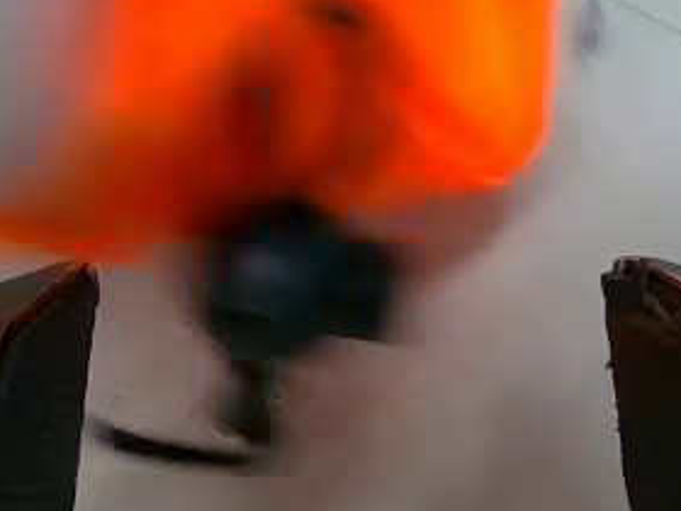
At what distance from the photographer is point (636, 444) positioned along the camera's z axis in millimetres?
95

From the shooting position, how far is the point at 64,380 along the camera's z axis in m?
0.087

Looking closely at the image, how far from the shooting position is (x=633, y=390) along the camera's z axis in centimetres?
9.7

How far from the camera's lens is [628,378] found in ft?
0.324

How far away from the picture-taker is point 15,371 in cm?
7.3

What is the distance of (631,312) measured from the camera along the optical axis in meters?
0.098

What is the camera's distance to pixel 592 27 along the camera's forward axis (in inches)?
9.57
